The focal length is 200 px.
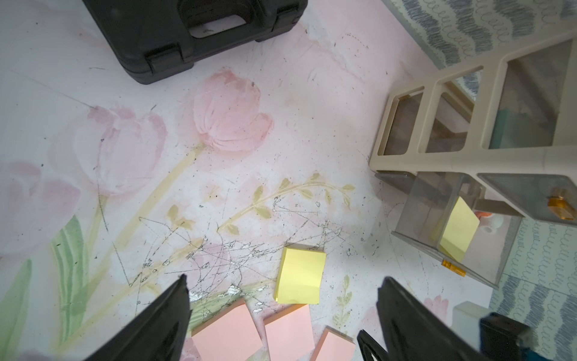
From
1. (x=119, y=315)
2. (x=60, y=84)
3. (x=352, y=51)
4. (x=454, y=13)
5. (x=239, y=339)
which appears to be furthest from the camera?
(x=454, y=13)

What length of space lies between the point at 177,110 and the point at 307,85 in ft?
0.648

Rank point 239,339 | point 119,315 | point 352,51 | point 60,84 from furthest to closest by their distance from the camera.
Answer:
point 352,51
point 239,339
point 119,315
point 60,84

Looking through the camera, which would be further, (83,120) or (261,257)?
(261,257)

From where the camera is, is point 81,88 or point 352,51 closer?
point 81,88

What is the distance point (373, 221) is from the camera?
1.306ft

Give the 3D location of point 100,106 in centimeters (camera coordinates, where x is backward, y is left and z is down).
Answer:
(-22.8, 20.8, -7.3)

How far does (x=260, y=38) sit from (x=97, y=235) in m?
0.300

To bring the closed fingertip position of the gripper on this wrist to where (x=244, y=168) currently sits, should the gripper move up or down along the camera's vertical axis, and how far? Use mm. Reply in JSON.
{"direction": "up", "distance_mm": 61}

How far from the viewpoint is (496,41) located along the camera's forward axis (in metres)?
0.403

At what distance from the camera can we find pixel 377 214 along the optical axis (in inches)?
15.79

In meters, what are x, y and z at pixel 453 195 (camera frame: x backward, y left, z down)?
(-0.247, -0.206, 0.023)

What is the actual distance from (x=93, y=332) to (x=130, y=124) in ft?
0.746

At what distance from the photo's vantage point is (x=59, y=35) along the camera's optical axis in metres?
0.212

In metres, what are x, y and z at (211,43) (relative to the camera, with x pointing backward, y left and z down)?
(-0.232, 0.084, -0.142)

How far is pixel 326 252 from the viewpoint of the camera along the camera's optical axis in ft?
1.170

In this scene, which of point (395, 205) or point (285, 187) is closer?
point (285, 187)

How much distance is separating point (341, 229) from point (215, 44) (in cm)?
32.6

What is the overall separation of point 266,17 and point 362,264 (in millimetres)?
406

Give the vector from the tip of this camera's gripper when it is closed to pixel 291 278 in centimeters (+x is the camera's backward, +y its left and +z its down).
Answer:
(-22.2, -1.0, 10.0)

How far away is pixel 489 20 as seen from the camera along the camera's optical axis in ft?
1.244

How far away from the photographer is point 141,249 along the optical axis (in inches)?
9.73

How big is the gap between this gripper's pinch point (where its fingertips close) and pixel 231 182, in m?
0.211

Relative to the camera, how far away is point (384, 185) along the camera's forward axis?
0.406 m

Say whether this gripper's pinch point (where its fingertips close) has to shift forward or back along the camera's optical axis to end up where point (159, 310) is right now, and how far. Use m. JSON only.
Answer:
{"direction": "back", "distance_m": 0.021}

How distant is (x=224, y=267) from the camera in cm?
28.7

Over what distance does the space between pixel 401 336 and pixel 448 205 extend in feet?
0.748
